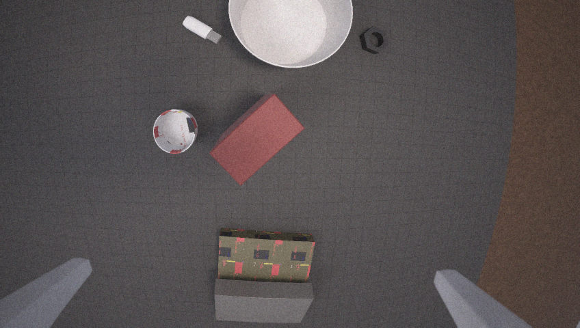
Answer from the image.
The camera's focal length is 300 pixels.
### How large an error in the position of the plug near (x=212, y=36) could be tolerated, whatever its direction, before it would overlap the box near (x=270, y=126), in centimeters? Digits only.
8.9

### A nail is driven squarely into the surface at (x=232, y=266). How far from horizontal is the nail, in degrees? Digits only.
90

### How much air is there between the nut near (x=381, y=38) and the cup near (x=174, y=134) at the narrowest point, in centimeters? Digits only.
23.5

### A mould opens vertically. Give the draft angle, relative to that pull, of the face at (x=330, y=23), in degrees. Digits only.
10

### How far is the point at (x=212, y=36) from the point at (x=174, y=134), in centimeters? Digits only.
13.1

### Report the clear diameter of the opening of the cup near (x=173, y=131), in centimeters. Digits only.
5.0

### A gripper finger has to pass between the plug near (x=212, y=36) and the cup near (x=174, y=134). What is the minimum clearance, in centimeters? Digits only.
9.1

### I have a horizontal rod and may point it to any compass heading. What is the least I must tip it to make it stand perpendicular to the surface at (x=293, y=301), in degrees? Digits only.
67

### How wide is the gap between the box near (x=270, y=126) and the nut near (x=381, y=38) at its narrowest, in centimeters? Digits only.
13.9

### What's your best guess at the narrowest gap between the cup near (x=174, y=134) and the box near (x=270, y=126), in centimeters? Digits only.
2.9

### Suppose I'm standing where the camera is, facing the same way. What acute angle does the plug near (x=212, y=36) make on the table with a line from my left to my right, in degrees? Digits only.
33

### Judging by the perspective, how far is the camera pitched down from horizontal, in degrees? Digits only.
75

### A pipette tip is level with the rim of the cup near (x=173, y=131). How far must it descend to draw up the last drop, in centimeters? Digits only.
3.2

